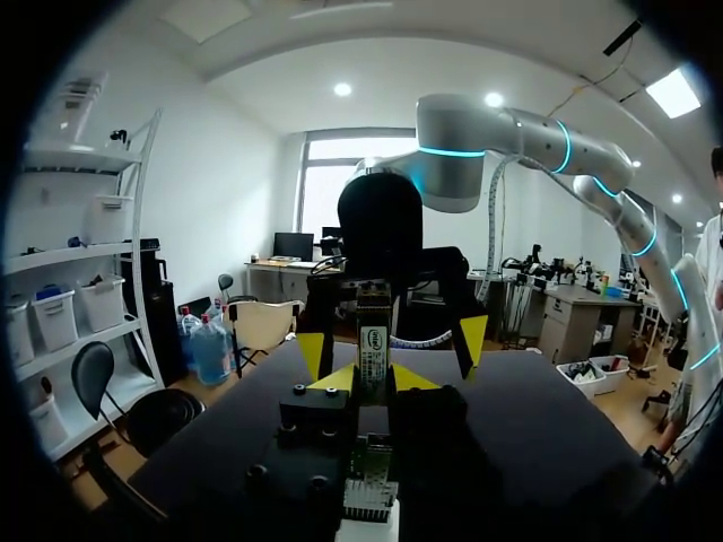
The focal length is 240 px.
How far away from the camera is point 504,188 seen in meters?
2.517

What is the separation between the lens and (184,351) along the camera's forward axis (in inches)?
50.96

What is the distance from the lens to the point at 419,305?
8.425 ft

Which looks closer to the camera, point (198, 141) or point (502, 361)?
point (502, 361)

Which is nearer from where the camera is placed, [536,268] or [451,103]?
[451,103]

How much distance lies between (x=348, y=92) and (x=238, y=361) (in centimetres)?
255.6

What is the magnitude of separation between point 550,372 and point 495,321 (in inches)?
96.24

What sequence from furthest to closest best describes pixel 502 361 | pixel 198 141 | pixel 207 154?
pixel 207 154 > pixel 198 141 > pixel 502 361

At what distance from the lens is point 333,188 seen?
3072 millimetres

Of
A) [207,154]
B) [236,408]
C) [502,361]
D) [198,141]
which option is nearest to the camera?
[236,408]

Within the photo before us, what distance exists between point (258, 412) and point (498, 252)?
297.5cm

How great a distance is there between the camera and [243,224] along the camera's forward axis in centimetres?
247.6

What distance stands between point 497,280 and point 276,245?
2.843 meters

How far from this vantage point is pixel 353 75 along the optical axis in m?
1.576

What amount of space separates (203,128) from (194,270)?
4.616 feet

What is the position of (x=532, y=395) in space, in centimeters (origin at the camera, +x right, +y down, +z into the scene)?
(30.8, 23.1, 33.8)

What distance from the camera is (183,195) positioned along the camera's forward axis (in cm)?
153.5

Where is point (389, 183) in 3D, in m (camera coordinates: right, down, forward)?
(0.012, -0.069, 0.167)

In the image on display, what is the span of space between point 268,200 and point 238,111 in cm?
131.9

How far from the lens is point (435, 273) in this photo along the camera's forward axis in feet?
0.646

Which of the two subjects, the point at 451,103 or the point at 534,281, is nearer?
the point at 451,103

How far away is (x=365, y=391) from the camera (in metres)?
0.123

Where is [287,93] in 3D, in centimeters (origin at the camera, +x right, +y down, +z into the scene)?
(-88.2, -189.9, 180.6)
